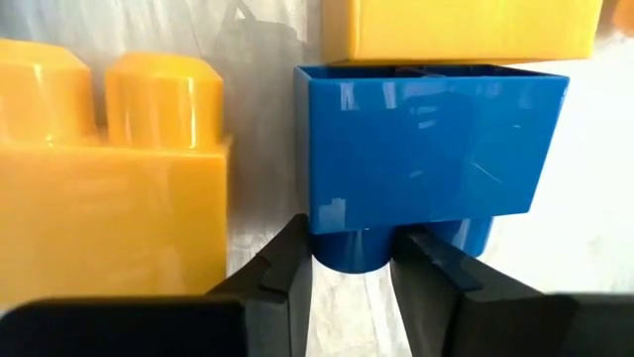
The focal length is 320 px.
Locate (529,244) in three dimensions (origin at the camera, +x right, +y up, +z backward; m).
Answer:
(0.090, -0.028, -0.135)

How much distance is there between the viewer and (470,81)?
0.235ft

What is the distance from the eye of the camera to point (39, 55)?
6.9cm

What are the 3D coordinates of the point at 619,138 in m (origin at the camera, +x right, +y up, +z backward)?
(0.121, 0.016, -0.128)

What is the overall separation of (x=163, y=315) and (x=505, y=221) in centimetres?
13.4

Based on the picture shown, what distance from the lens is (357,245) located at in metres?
0.09

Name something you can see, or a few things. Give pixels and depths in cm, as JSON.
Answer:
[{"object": "blue block", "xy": [427, 149], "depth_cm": 7.6}]

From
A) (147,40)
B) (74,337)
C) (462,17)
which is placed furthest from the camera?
(147,40)

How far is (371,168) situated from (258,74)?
4.9cm

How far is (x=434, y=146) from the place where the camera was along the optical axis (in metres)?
0.08

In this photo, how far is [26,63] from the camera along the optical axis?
0.07 m

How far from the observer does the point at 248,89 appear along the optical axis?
100 mm

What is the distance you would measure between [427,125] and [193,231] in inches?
2.37

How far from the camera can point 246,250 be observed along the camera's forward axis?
0.378 feet

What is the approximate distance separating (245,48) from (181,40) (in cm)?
1.8

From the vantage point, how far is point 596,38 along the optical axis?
11.4cm

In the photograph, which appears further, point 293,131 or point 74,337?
point 293,131

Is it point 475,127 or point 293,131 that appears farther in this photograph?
point 293,131
